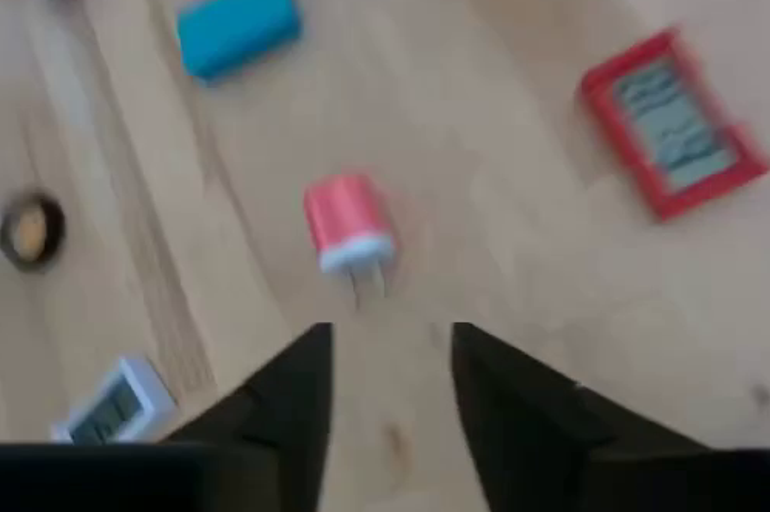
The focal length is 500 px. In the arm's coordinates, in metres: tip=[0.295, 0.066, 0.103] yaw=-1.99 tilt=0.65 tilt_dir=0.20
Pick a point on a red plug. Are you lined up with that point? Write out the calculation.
Red plug: at (349, 225)
Going straight down, the gripper lands at: (472, 338)
Offset right in the image ~ -0.039 m
Offset up in the image ~ 0.043 m
Image right, in the arm's axes = (cos(yaw), sin(yaw)) = (cos(-1.99), sin(-1.99)) = (-0.407, -0.913)
Image up, in the arm's axes = (-sin(yaw), cos(yaw)) = (0.913, -0.407)
Move = offset right * image right + offset up * image up = -0.039 * (-0.407, -0.913) + 0.043 * (0.913, -0.407) = (0.055, 0.018) m
Target = tip + move = (0.295, 0.066) + (0.055, 0.018) = (0.350, 0.084) m
Distance to move = sqrt(0.055**2 + 0.018**2) = 0.058 m
Lined up (within 0.02 m)? 0.058 >= 0.02, so no
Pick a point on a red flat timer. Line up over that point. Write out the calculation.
Red flat timer: at (673, 104)
Going straight down, the gripper lands at: (472, 338)
Offset right in the image ~ 0.074 m
Offset up in the image ~ 0.081 m
Image right, in the arm's axes = (cos(yaw), sin(yaw)) = (cos(-1.99), sin(-1.99)) = (-0.407, -0.913)
Image up, in the arm's axes = (-sin(yaw), cos(yaw)) = (0.913, -0.407)
Move = offset right * image right + offset up * image up = 0.074 * (-0.407, -0.913) + 0.081 * (0.913, -0.407) = (0.044, -0.101) m
Target = tip + move = (0.295, 0.066) + (0.044, -0.101) = (0.339, -0.035) m
Distance to move = sqrt(0.044**2 + (-0.101)**2) = 0.110 m
Lined up before moving (within 0.02 m)? 0.110 >= 0.02, so no
